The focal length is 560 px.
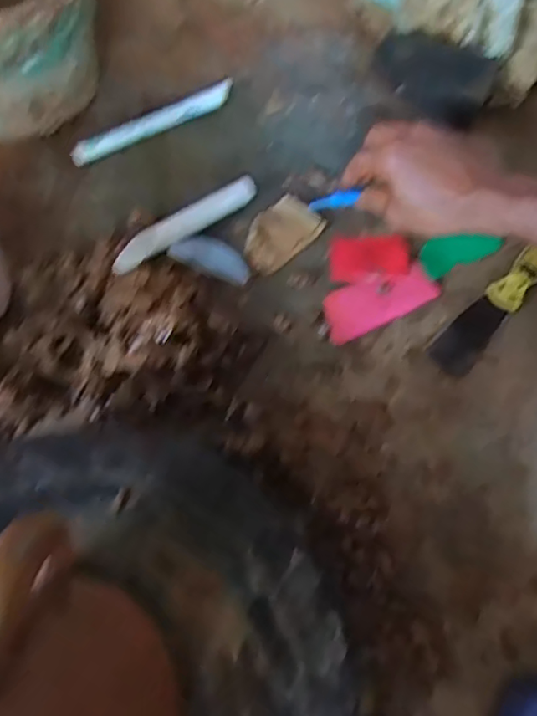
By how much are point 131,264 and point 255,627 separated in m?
0.317

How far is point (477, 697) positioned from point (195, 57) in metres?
0.676

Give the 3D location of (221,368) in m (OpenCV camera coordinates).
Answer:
(-0.040, 0.009, 0.478)

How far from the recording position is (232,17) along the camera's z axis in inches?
25.39

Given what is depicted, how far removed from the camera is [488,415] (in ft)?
1.576

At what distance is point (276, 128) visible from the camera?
0.607 m

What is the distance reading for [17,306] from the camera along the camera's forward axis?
52.5 cm

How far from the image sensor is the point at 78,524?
363mm

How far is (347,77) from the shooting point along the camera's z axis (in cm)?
61.9

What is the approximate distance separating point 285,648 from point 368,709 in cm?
12.3

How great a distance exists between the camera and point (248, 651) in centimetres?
34.3

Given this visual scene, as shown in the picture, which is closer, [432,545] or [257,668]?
[257,668]

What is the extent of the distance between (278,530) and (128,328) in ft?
0.688

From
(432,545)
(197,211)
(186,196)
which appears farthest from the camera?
(186,196)

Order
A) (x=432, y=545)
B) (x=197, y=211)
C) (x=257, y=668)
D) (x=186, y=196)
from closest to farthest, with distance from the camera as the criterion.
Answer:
(x=257, y=668) < (x=432, y=545) < (x=197, y=211) < (x=186, y=196)

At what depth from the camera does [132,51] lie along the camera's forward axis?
62.7 centimetres

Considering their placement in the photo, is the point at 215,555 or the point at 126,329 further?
the point at 126,329

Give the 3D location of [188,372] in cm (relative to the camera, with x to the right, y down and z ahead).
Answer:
(-6.7, 1.2, 47.1)

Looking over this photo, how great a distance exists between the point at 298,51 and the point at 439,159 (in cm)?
26.3

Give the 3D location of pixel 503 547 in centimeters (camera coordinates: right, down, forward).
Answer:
(19.0, 15.3, 45.4)

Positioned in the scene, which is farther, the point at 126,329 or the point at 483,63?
the point at 483,63

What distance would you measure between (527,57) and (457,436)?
391 millimetres

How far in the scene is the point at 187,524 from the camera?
0.363 m
